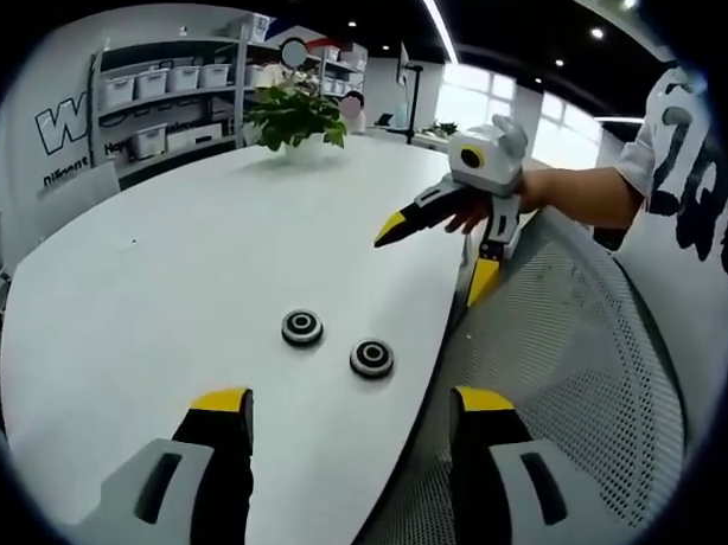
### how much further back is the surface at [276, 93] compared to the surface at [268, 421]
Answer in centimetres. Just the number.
50.3

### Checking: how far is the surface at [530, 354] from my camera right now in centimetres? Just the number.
18.3

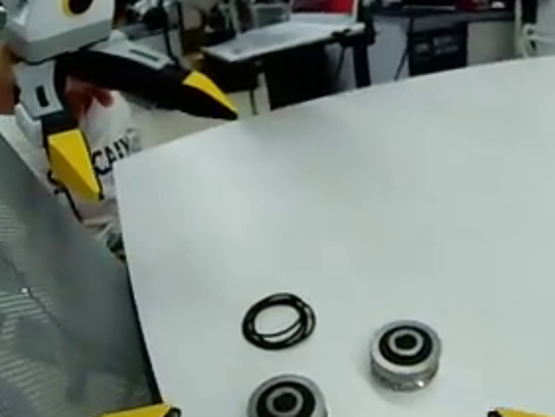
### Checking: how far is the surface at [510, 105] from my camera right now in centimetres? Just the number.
54.8

